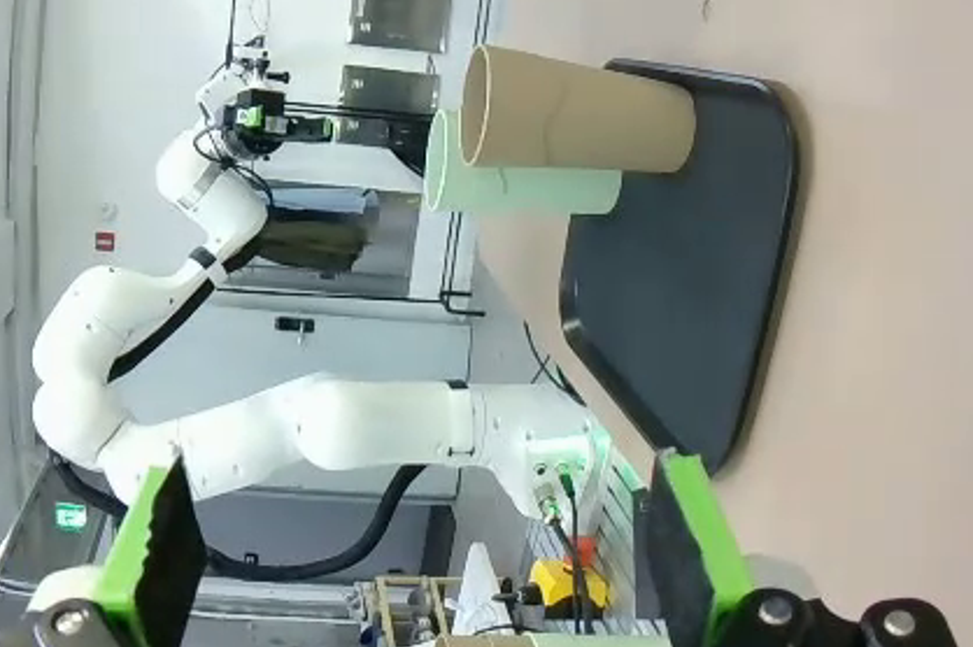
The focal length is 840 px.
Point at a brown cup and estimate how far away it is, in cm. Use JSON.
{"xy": [536, 110], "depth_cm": 54.7}
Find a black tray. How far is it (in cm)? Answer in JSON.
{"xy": [671, 278], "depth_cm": 60.0}
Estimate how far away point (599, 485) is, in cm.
101.7
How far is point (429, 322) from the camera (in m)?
4.538
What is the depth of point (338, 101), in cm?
429.8
